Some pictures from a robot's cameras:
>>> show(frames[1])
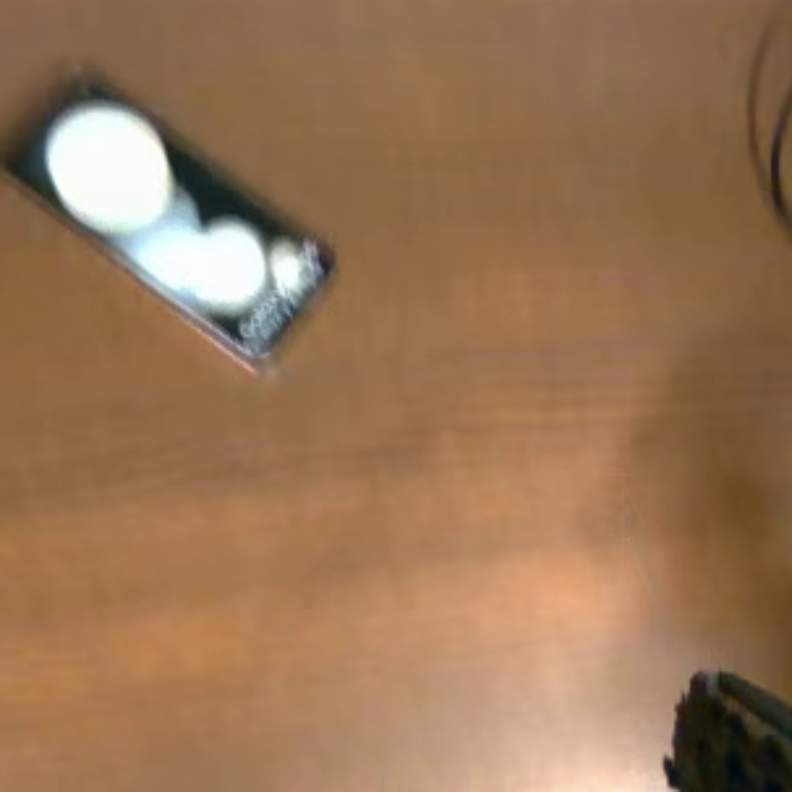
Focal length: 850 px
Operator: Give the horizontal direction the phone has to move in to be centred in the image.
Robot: Right.
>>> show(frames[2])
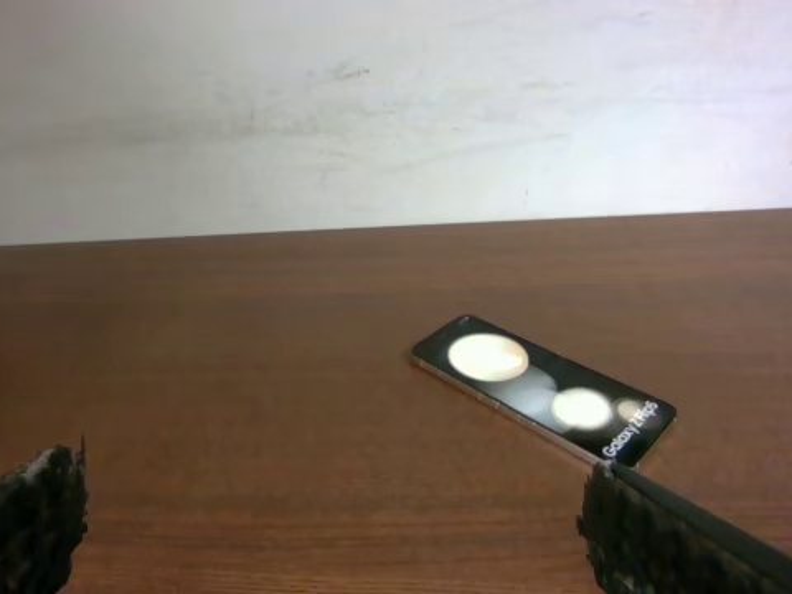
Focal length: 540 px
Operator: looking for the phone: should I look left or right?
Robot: Right.
